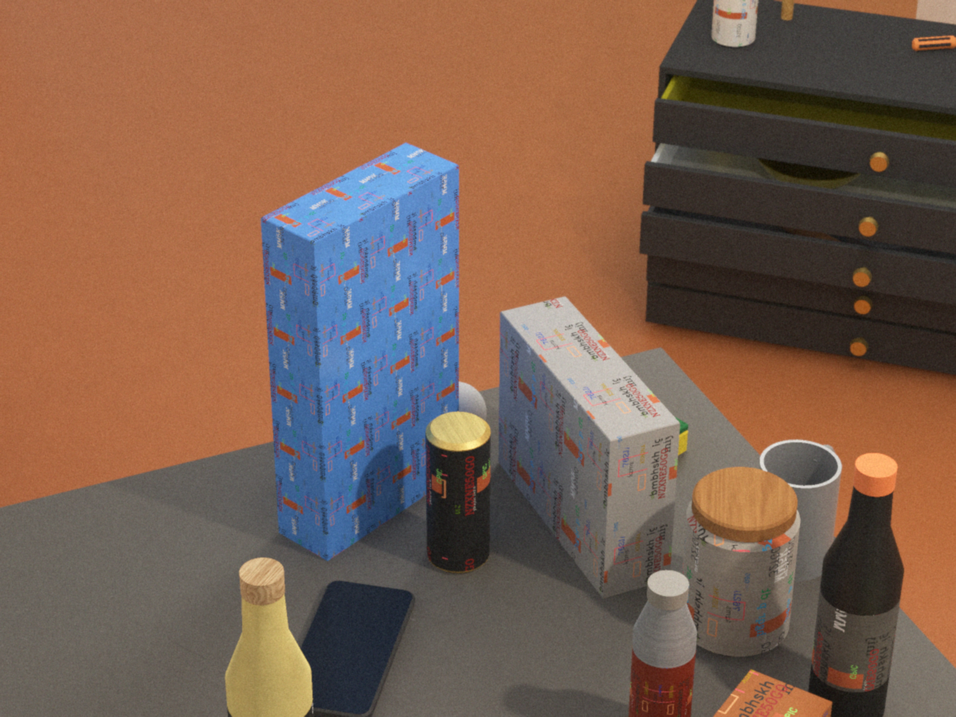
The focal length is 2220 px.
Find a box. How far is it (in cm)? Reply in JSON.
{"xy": [587, 444], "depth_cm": 178.9}
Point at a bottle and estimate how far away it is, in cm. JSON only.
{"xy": [664, 650], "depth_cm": 161.9}
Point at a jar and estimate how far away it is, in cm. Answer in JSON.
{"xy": [741, 560], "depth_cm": 171.2}
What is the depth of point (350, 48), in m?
4.33
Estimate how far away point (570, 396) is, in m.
1.80
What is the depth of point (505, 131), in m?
4.04
